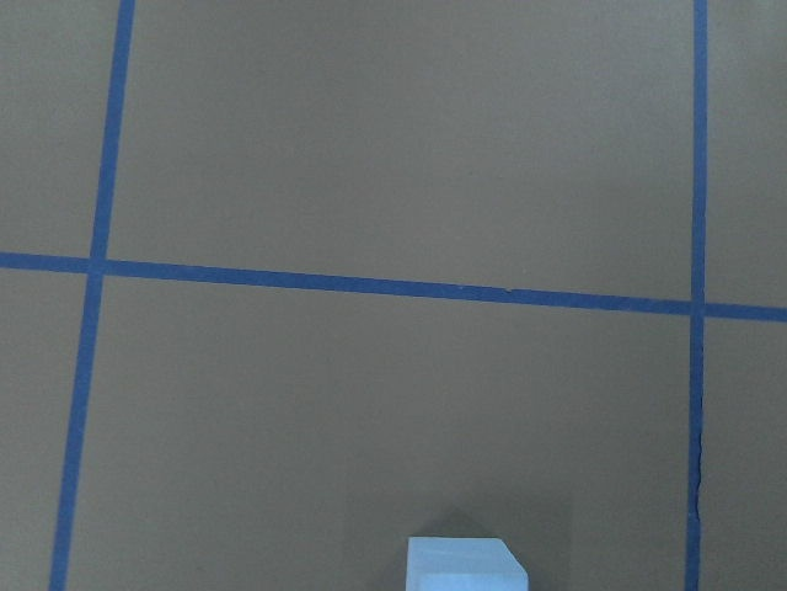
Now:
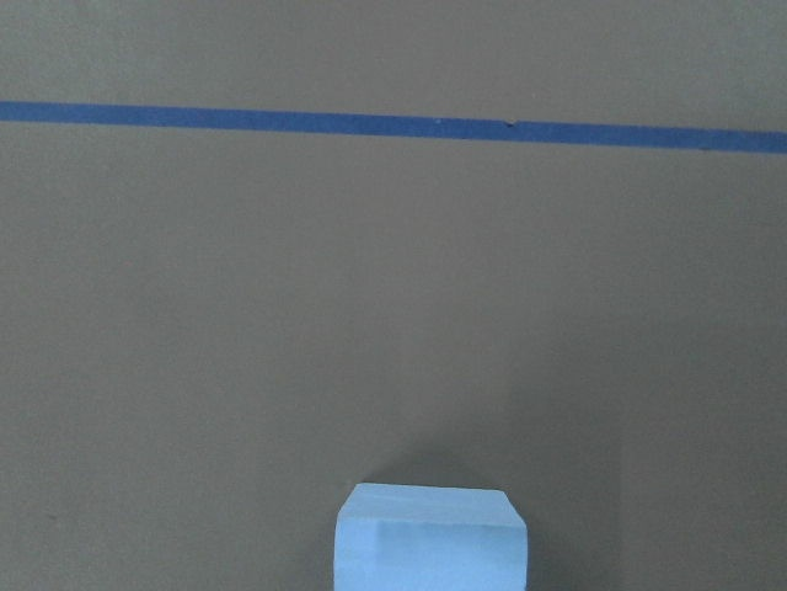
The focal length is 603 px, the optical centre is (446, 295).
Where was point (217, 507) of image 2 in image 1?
[315, 553]
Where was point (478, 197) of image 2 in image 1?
[487, 342]
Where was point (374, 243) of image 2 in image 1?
[418, 372]
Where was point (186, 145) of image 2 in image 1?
[284, 300]
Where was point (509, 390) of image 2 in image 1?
[506, 471]
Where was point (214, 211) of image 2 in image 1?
[306, 348]
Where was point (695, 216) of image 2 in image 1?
[624, 355]
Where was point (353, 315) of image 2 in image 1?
[405, 422]
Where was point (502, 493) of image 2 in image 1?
[500, 540]
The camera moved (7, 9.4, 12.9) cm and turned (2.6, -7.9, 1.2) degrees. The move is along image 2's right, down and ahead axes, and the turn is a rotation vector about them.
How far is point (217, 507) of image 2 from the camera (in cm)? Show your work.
In image 1: (315, 553)
Lens distortion: small
Without the rotation = (315, 553) rotated by (-2.6, 7.9, -1.2) degrees = (404, 582)
Parallax in x = 404 - 217 = 187 px
Pixels from centre = 404 - 446 = -42 px
Depth = (focal length * move right - pixels from centre * move ahead) / parallax = (603 * 7 - (-42) * 12.9) / 187 = (4221 - (-541.8)) / 187 = 4762.8 / 187 = 25.5 cm
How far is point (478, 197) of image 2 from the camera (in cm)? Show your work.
In image 1: (487, 342)
Lens distortion: small
Without the rotation = (487, 342) rotated by (-2.6, 7.9, -1.2) degrees = (574, 369)
Parallax in y = 369 - 197 = 172 px
Pixels from centre = 369 - 295 = 74 px
Depth = (focal length * move down - pixels from centre * move ahead) / parallax = (603 * 9.4 - 74 * 12.9) / 172 = (5668.2 - 954.6) / 172 = 4713.6 / 172 = 27.4 cm
